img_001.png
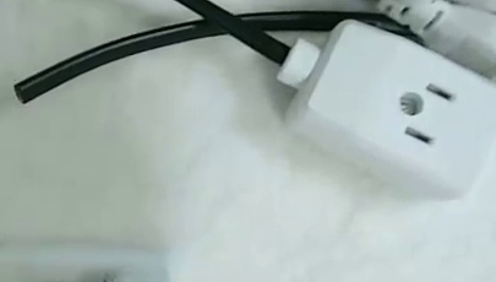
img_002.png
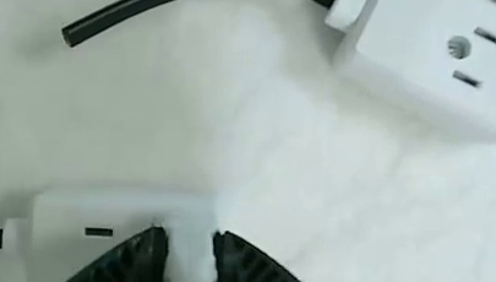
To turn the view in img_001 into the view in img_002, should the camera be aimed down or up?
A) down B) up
A) down
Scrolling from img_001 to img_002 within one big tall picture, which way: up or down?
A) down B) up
A) down
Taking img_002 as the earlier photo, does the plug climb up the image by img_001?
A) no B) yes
A) no
